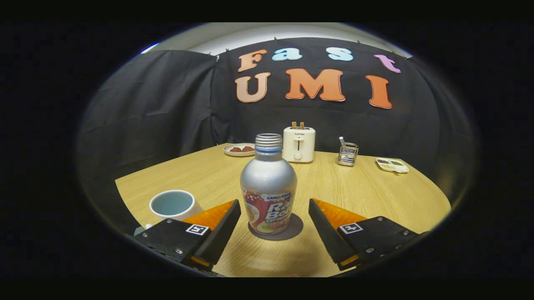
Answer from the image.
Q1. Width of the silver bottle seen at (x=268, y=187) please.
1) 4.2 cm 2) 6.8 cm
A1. 2

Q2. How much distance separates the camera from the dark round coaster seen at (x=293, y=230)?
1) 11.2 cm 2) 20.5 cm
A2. 2

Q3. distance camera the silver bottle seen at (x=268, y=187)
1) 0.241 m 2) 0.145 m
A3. 2

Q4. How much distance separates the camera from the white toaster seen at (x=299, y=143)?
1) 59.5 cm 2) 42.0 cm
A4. 1

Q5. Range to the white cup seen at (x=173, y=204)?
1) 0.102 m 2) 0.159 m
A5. 2

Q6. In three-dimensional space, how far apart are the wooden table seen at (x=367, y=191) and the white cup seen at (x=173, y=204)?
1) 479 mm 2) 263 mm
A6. 1

